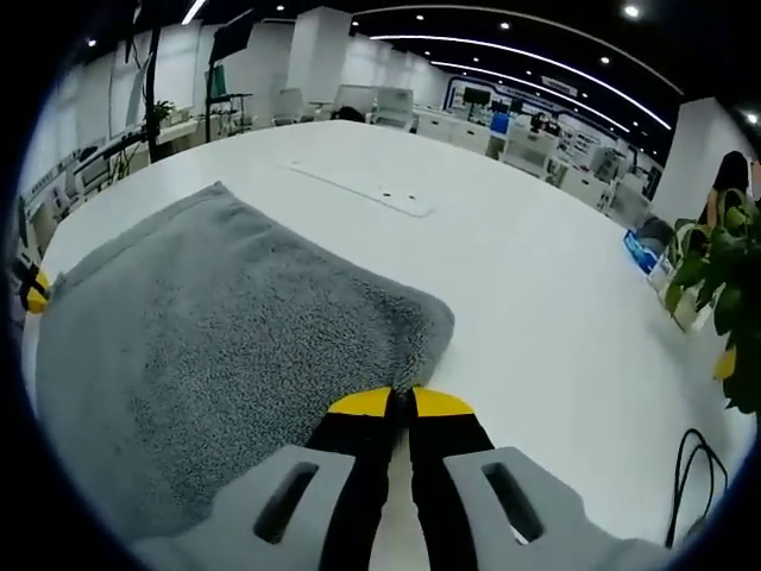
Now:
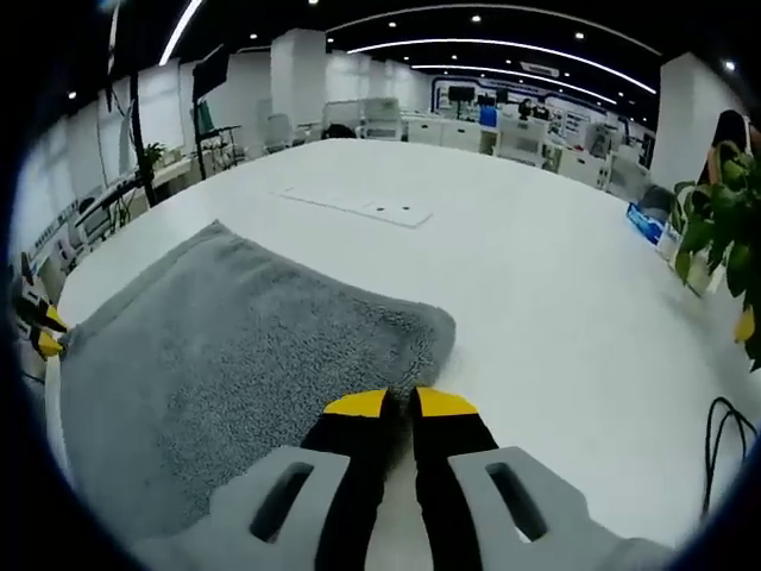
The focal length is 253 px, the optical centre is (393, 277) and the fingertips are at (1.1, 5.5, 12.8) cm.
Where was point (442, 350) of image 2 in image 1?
[439, 346]
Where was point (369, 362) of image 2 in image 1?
[367, 349]
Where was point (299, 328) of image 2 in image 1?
[296, 302]
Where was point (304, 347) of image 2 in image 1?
[300, 323]
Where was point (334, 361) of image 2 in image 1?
[331, 340]
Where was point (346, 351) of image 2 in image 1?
[344, 332]
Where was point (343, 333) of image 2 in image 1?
[341, 312]
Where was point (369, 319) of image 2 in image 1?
[368, 301]
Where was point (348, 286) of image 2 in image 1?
[350, 264]
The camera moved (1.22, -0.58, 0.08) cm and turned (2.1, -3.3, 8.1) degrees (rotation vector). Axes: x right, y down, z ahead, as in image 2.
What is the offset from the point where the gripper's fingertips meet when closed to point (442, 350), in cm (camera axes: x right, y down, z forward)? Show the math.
Match in image 1: (439, 346)
Lens distortion: small
With the camera's turn undone = (439, 346) rotated by (-2.1, 3.3, -8.1) degrees = (465, 349)
Parallax in x = 465 - 442 = 23 px
Pixels from centre = 465 - 393 = 72 px
Depth = (focal length * move right - pixels from centre * move ahead) / parallax = (253 * 1.22 - 72 * 0.08) / 23 = (308.66 - 5.76) / 23 = 302.9 / 23 = 13.2 cm
Right of the camera ~ 2.6 cm
Down from the camera ~ 4.0 cm
Offset = (right, down, depth) - fingertips = (2.6, 4.0, 13.2) - (1.1, 5.5, 12.8) = (1.5, -1.5, 0.4) cm
Between the fingers? maybe
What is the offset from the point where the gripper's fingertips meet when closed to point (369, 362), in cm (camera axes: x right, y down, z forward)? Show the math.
Match in image 1: (367, 349)
Lens distortion: small
With the camera's turn undone = (367, 349) rotated by (-2.1, 3.3, -8.1) degrees = (393, 361)
Parallax in x = 393 - 369 = 24 px
Pixels from centre = 393 - 393 = 0 px
Depth = (focal length * move right - pixels from centre * move ahead) / parallax = (253 * 1.22 - 0 * 0.08) / 24 = (308.66 - 0) / 24 = 308.66 / 24 = 12.9 cm
Right of the camera ~ -1.3 cm
Down from the camera ~ 4.5 cm
Offset = (right, down, depth) - fingertips = (-1.3, 4.5, 12.9) - (1.1, 5.5, 12.8) = (-2.4, -1.0, 0.1) cm
Between the fingers? maybe
